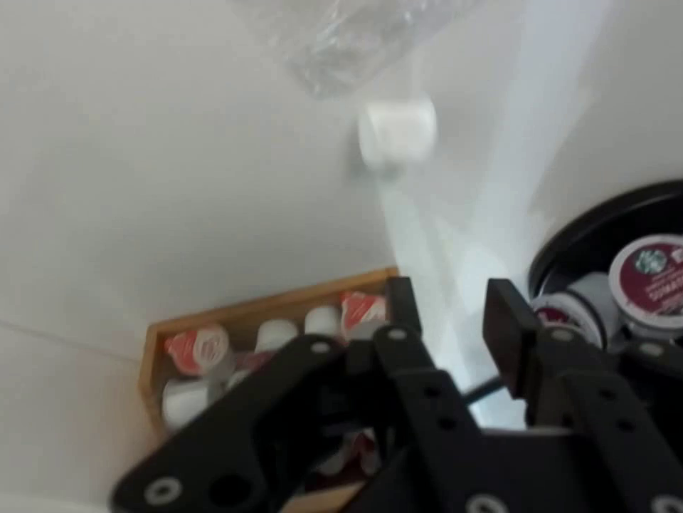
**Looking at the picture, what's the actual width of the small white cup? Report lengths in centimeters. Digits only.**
4.0

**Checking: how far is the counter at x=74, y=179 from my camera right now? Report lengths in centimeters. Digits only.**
25.5

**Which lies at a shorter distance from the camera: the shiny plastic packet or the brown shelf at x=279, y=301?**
shiny plastic packet

